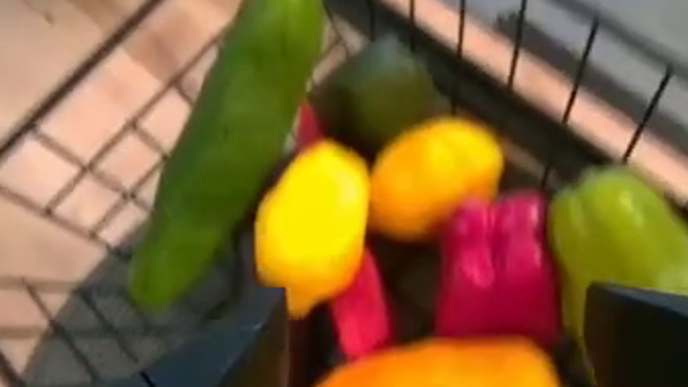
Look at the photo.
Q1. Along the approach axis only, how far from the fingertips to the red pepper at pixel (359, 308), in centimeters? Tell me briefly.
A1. Roughly 16.6 centimetres ahead of the tips.

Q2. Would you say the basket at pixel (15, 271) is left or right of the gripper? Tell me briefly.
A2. Left!

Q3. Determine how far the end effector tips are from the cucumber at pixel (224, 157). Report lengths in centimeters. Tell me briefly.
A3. Around 19.0 centimetres, I'd say.

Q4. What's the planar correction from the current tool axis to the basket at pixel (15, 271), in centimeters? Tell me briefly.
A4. It's 21.9 centimetres to the left and 11.5 centimetres down.

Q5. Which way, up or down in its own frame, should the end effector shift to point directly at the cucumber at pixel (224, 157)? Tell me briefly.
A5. Move the gripper down.

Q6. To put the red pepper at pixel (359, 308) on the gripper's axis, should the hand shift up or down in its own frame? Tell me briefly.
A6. You'd move down.

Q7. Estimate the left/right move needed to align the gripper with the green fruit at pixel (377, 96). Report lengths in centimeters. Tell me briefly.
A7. Should be 1.2 centimetres to the left.

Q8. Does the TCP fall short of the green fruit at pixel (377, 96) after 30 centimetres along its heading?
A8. No.

